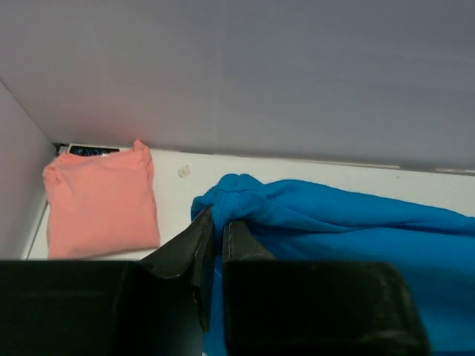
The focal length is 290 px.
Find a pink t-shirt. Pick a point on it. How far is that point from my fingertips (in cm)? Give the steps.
Where the fingertips would meet: at (221, 213), depth ≈ 14.9 cm
Pink t-shirt: at (100, 201), depth ≈ 55.8 cm
Forward = object depth - fingertip depth = 55.8 - 14.9 = 40.9 cm
Right of the fingertips ≈ -24.7 cm
Down from the fingertips ≈ 2.3 cm
Straight-line distance = sqrt(forward^2 + right^2 + down^2) = sqrt(40.9^2 + (-24.7)^2 + 2.3^2) = 47.8 cm
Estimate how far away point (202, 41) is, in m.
0.43
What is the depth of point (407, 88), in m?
0.50
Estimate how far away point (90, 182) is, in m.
0.58
